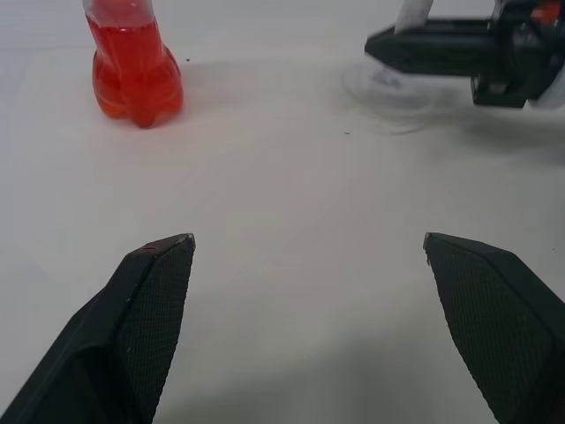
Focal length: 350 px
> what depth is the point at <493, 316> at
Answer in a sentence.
From the lens, the point at <493, 316> is about 2.8 inches away.
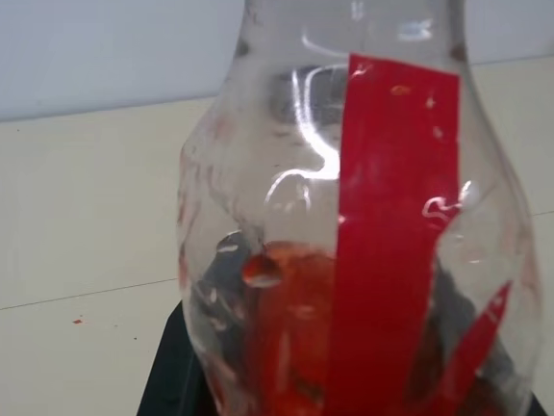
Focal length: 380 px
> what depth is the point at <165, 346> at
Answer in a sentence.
From the lens, the point at <165, 346> is about 2.7 inches away.
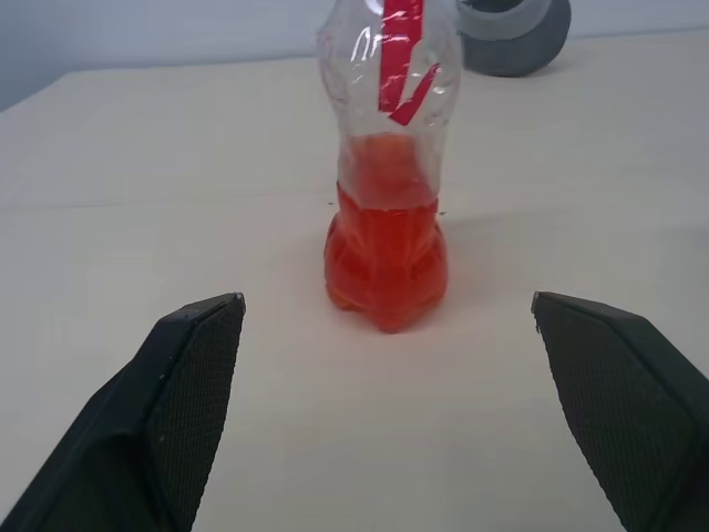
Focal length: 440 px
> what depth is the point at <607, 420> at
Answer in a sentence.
From the lens, the point at <607, 420> is about 2.9 inches away.
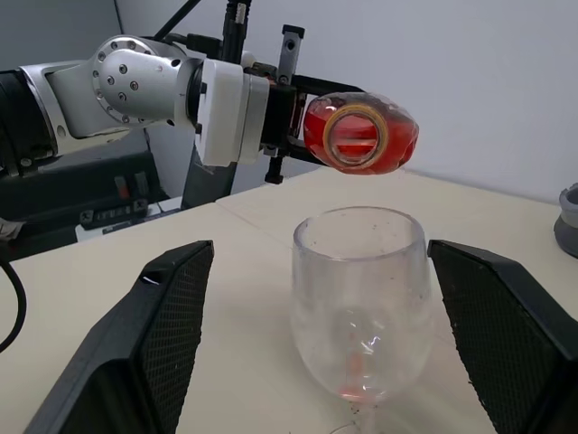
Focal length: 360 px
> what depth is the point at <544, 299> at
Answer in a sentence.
From the lens, the point at <544, 299> is about 2.6 inches away.
